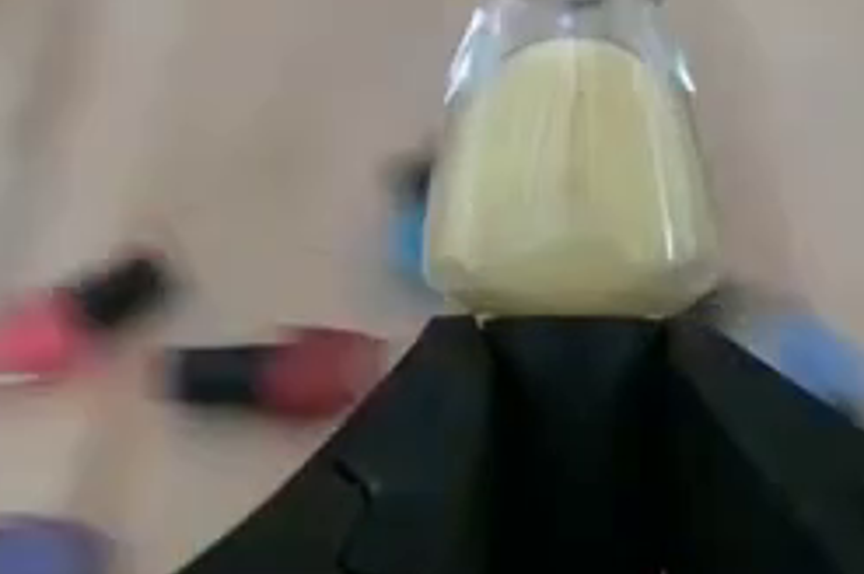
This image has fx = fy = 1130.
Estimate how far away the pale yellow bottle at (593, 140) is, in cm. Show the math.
True span ≈ 2.3 cm
Edge pixels: (438, 140), (697, 140)
Span in the image = 697 - 438 = 259 px
Distance = focal length · true span / span in the image = 1130 · 2.3 / 259 = 10.0 cm
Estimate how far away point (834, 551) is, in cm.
6.3
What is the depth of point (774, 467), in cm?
7.3
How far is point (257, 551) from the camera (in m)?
0.06
